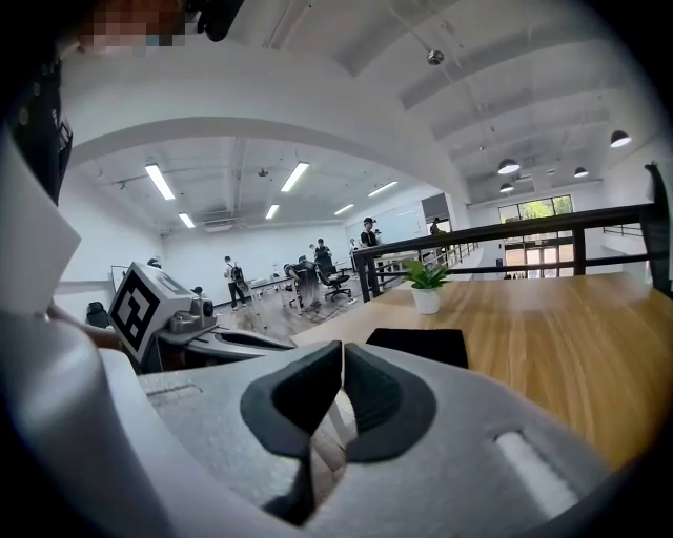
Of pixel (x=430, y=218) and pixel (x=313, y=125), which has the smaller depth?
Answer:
Pixel (x=313, y=125).
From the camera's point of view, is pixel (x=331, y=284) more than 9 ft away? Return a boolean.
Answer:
True
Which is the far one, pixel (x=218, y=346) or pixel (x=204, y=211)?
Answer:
Pixel (x=204, y=211).
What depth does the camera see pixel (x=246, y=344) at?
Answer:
About 0.5 ft.
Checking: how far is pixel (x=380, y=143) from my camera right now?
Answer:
About 5.7 ft.
